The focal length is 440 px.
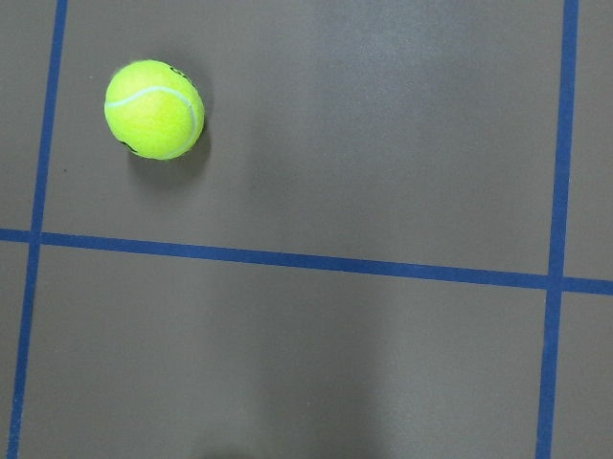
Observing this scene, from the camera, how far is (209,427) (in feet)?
1.119

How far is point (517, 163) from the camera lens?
0.317 meters

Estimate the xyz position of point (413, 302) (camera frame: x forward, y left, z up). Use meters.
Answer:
(0.324, -0.078, -0.055)

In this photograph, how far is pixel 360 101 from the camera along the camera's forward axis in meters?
0.334

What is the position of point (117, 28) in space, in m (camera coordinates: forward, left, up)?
(0.365, 0.157, 0.166)

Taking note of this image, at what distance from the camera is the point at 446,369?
0.319m

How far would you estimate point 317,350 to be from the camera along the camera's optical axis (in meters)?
0.332

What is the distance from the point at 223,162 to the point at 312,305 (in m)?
0.131

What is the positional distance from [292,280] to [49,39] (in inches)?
11.44

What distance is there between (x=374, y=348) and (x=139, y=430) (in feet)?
0.647

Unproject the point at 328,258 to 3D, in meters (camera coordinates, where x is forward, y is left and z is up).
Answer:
(0.333, -0.016, -0.023)

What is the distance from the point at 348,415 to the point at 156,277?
0.596 feet

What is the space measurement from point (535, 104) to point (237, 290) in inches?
10.20

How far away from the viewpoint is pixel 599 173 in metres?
0.309

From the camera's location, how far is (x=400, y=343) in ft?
1.063

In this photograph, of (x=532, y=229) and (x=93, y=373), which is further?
(x=93, y=373)

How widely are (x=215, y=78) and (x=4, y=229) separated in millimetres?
219

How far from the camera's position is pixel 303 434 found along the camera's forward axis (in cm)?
33.1

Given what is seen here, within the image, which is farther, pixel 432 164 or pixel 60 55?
pixel 60 55

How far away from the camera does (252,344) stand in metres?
0.339

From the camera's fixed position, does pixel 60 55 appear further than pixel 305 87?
Yes
